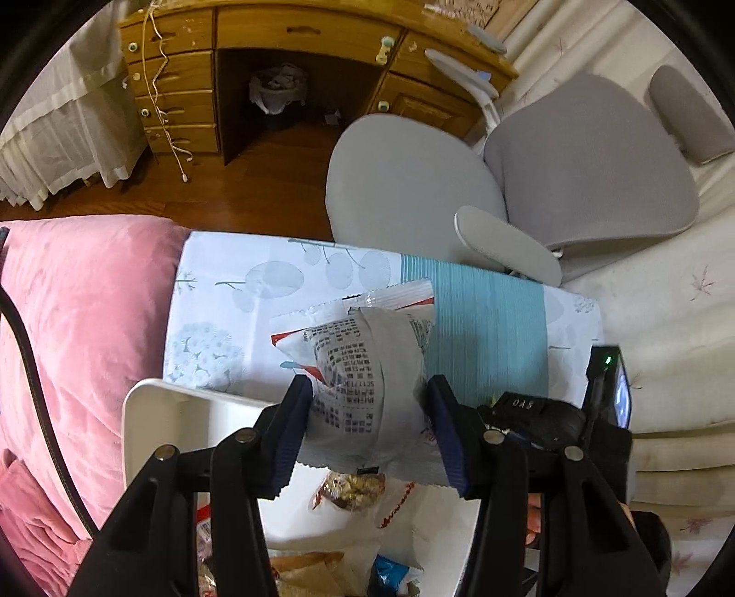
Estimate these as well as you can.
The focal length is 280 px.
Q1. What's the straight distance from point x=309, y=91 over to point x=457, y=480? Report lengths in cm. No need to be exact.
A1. 143 cm

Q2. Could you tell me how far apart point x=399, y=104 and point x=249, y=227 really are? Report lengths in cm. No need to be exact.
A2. 67 cm

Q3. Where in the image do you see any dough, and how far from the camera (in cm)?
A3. The camera can't see the dough from here.

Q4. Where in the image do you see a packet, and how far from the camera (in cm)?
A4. x=367, y=395, 10 cm

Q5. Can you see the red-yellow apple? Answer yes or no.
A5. no

